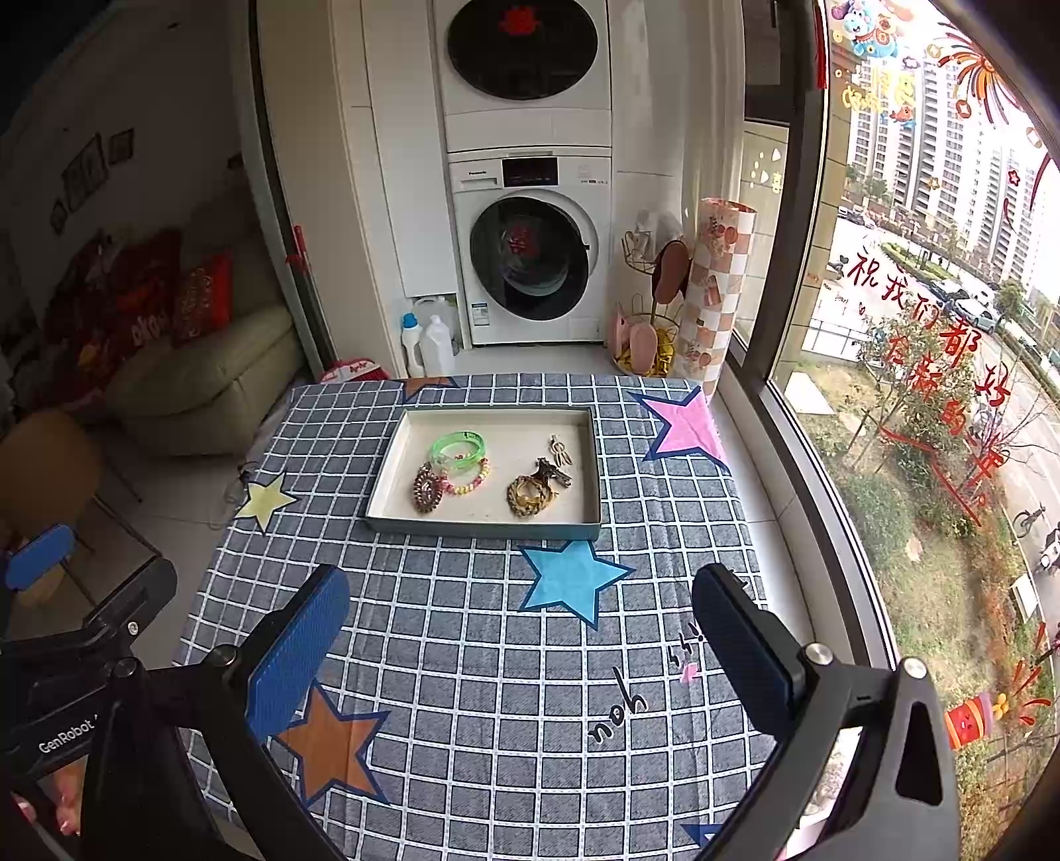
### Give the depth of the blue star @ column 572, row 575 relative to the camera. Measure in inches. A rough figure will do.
18in.

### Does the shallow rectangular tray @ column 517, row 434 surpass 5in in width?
Yes.

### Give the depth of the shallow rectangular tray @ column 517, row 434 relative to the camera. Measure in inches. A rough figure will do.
24in.

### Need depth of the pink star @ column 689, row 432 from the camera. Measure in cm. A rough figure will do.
60cm.

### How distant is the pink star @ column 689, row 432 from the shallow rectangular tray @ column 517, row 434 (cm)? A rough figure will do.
27cm.

